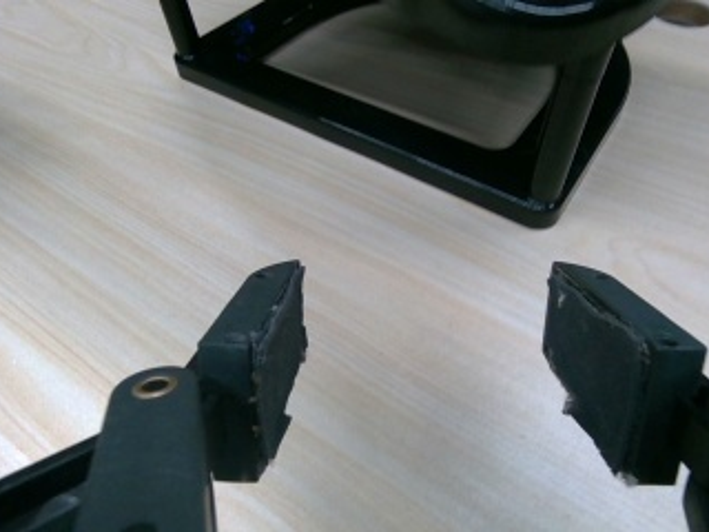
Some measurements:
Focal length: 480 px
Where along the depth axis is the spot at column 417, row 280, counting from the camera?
21.9 centimeters
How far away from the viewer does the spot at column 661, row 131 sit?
27.2 centimeters
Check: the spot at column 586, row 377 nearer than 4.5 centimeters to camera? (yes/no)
No
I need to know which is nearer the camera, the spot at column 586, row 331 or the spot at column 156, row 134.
The spot at column 586, row 331
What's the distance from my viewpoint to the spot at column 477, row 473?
16.7 centimeters
